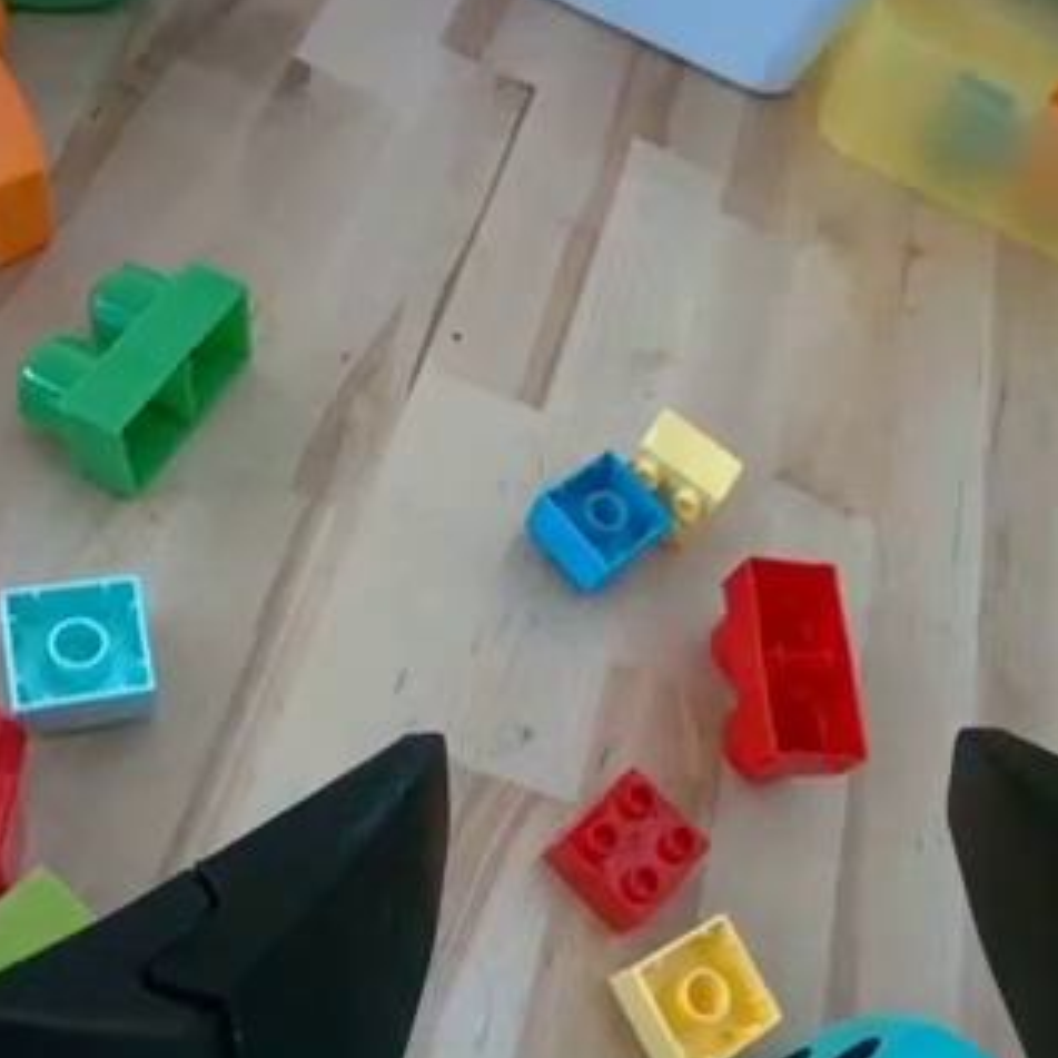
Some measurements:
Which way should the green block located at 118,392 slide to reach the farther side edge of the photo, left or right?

right

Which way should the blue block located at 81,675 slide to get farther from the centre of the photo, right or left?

left

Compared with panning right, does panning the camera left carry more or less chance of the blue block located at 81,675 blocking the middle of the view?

more

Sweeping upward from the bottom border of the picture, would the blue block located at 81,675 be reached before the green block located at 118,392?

yes

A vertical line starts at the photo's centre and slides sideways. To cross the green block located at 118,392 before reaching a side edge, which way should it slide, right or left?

left

